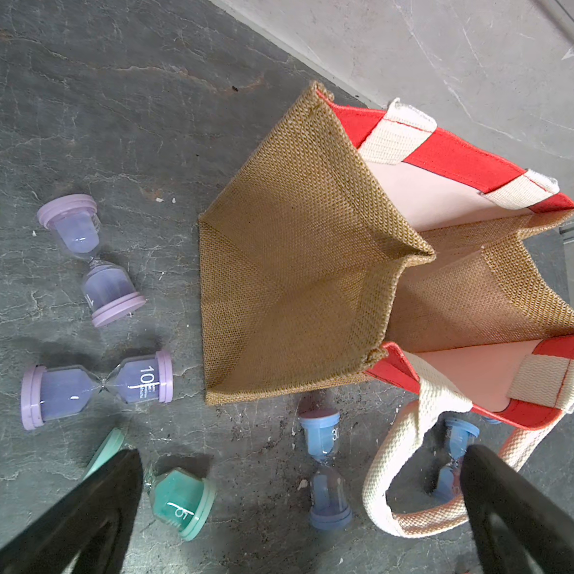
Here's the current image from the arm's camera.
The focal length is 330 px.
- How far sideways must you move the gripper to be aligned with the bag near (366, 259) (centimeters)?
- 3.8 centimeters to the right.
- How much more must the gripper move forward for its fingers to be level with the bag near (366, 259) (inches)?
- Still 4.5 inches.
